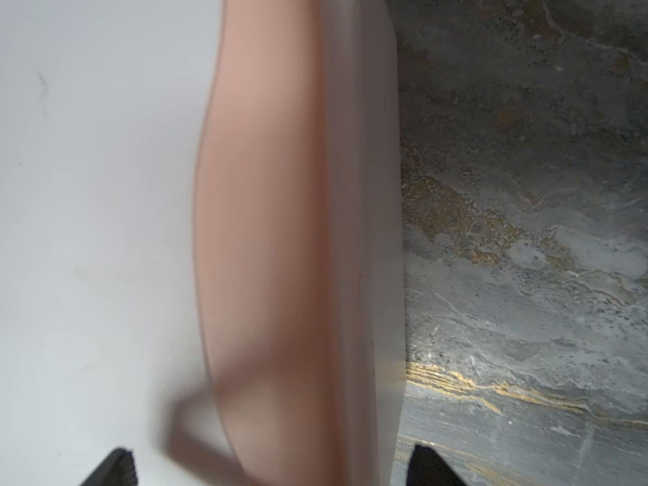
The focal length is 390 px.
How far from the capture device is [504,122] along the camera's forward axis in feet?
0.683

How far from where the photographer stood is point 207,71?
72mm

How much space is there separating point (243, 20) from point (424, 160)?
0.540 ft

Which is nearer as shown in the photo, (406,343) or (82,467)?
(82,467)

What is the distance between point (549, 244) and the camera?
0.689 ft

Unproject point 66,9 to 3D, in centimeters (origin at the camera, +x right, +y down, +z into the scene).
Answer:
(-5.5, -4.7, 7.8)

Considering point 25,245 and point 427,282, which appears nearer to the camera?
point 25,245

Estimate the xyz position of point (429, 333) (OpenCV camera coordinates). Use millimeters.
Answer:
(59, 48, 232)

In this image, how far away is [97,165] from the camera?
8.2 centimetres

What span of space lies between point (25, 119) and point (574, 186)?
223 mm

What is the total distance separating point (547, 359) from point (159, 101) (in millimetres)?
220

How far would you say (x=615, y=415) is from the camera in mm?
212

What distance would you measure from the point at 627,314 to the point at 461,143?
0.108 meters

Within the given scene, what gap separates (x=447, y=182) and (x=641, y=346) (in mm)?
114

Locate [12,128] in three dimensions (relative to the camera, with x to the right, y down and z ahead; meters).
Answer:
(-0.077, -0.027, 0.088)

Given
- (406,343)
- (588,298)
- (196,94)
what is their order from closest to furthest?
(196,94) < (588,298) < (406,343)

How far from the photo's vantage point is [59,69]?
0.081 metres

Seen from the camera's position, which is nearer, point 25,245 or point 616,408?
point 25,245

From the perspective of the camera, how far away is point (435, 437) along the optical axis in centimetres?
24.0

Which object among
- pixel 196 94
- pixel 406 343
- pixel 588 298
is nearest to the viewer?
pixel 196 94

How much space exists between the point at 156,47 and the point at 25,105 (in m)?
0.041

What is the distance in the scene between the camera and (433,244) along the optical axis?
0.225 metres

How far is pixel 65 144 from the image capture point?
0.276ft
